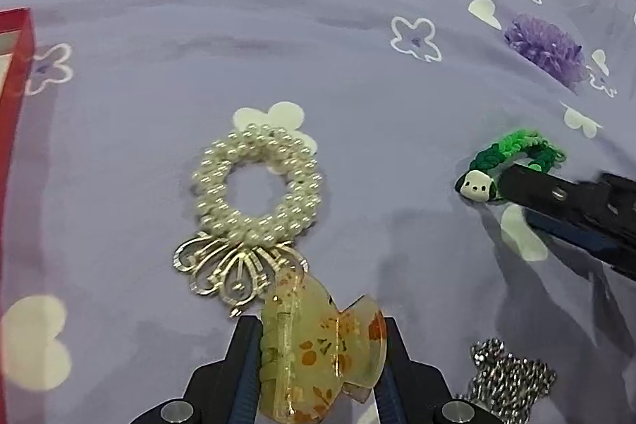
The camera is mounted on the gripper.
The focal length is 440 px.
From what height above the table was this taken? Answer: 0.161 m
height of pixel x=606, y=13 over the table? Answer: 0.019 m
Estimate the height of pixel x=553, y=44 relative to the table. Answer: 0.024 m
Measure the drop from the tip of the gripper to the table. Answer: 0.035 m
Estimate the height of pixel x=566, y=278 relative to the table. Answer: 0.000 m
